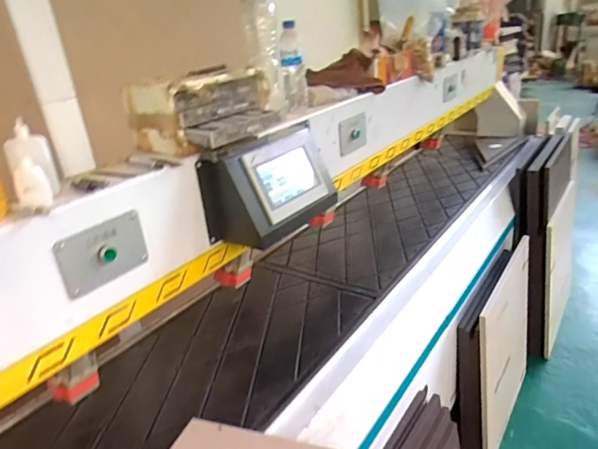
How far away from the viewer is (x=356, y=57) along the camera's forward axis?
1453mm

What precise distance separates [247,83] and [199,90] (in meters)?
0.160

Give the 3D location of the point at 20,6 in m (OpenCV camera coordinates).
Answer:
(-0.981, -0.769, 1.668)

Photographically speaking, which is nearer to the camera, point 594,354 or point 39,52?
point 39,52

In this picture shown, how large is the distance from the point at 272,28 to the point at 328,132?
11.65 inches

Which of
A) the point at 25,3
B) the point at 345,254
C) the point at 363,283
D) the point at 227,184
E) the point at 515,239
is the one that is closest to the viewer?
the point at 227,184

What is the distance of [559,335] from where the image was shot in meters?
2.406

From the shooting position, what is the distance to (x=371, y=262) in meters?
1.416

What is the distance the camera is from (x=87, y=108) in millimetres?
2471

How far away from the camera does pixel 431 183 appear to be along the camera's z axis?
81.38 inches

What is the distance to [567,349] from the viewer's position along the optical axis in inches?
90.91

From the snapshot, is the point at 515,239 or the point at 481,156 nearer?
the point at 515,239

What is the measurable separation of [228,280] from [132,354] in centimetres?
29.4

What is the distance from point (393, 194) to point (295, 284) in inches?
30.03

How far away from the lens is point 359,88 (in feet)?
4.724

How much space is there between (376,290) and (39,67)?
1.499m

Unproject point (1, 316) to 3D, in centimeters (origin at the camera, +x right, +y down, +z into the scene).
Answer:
(-42.0, 13.0, 66.6)

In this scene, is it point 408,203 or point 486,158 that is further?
point 486,158

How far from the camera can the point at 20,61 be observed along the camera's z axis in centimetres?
173.1

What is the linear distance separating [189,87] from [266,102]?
223 millimetres

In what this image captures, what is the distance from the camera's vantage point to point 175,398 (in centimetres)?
96.8

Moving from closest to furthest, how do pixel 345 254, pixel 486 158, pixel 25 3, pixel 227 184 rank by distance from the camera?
pixel 227 184
pixel 345 254
pixel 25 3
pixel 486 158

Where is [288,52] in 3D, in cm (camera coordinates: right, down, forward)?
(-2.6, -44.7, 122.4)
